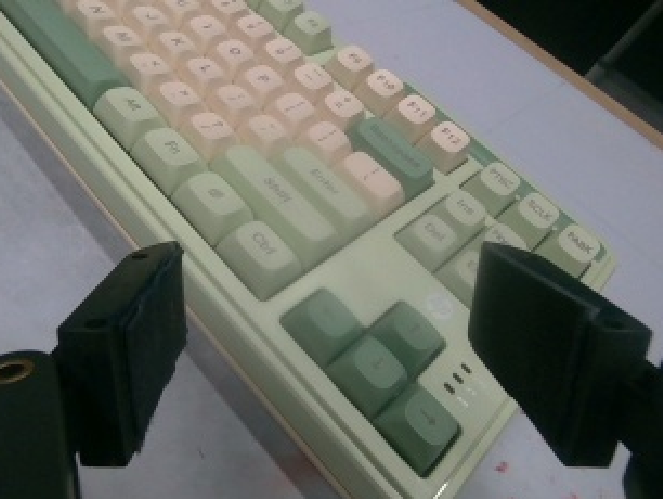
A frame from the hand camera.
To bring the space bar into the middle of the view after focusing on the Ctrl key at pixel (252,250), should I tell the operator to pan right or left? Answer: left
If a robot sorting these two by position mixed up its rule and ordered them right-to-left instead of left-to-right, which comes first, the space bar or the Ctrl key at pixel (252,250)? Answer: the Ctrl key
